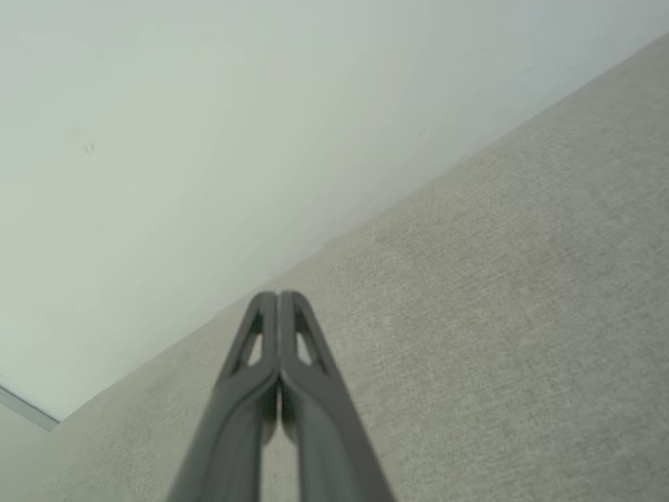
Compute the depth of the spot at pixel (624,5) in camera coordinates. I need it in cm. Approx. 56.4 cm
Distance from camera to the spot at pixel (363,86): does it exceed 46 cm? Yes
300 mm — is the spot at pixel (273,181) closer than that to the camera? No
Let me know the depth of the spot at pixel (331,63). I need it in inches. Approx. 23.3 in
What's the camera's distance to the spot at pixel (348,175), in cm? Approx. 67.2 cm
